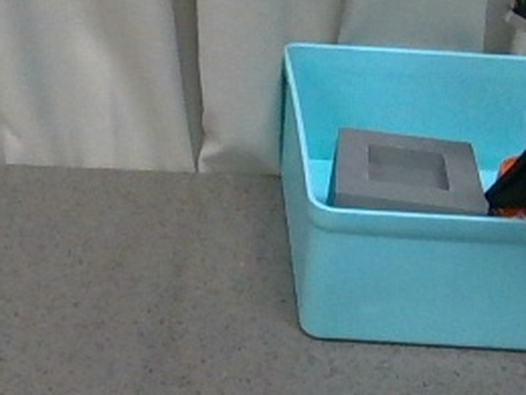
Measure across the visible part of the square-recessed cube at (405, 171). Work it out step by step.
Real span ≈ 9.1 cm
Endpoints: (334, 167), (477, 177)
Span in the image = √((477 - 334)² + (177 - 167)²) = 143 px
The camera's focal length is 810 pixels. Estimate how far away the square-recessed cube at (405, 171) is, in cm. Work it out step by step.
Depth = focal length · real span / span in the image = 810 · 9.1 / 143 = 51.5 cm
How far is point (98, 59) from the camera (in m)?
0.63
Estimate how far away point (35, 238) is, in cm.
59.2
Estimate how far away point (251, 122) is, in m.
0.64
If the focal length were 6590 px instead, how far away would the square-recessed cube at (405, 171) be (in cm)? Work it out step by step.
Depth = focal length · real span / span in the image = 6590 · 9.1 / 143 = 419.4 cm
